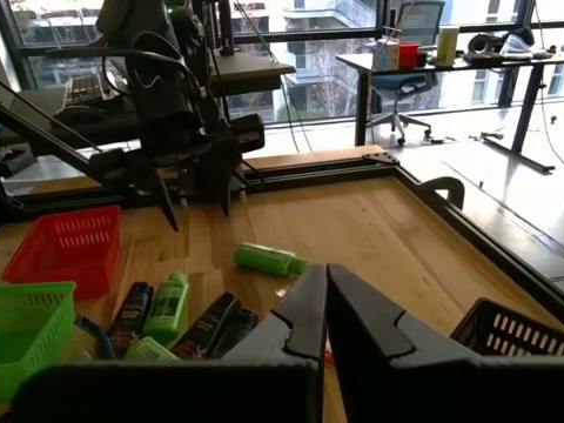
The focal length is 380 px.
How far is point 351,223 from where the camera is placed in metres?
0.62

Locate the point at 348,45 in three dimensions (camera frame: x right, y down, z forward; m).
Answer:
(0.612, -1.528, 3.473)

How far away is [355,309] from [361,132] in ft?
9.19

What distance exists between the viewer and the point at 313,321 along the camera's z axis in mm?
70

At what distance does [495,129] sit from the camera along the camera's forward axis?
3.44 meters

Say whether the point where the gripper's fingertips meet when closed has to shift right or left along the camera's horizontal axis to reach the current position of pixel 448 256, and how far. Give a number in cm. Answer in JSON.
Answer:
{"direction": "right", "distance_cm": 21.9}

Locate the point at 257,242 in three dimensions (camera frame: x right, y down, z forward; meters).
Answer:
(-0.036, 0.047, 0.580)

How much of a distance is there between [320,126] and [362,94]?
3.797 feet

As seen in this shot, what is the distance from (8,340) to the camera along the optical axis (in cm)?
42.5

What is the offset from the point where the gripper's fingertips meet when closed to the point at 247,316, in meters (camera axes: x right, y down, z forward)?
(-0.051, 0.094, 0.300)

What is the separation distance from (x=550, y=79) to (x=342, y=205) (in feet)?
14.18

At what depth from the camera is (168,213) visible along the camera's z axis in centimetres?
40.5

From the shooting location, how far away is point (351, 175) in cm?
76.0

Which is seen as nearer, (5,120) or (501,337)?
(501,337)

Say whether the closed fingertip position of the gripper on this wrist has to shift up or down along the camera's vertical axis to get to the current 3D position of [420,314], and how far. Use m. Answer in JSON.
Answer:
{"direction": "down", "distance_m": 0.101}

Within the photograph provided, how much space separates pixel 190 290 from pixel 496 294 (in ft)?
1.24

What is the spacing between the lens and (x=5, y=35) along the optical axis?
298.3 cm

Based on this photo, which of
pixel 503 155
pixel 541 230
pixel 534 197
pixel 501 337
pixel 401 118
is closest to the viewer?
pixel 501 337

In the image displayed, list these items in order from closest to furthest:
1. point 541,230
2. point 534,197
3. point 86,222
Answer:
point 86,222
point 541,230
point 534,197

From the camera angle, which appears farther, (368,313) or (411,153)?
(411,153)

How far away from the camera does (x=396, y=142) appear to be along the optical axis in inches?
135.30

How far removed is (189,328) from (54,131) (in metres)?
0.52

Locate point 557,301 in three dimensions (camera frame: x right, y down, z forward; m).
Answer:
(0.313, 0.102, 0.419)

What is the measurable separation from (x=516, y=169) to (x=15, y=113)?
312.3 centimetres

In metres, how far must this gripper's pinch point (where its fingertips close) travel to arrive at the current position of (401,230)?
0.52

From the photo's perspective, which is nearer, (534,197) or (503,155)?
(534,197)

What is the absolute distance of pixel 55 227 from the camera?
56.3 centimetres
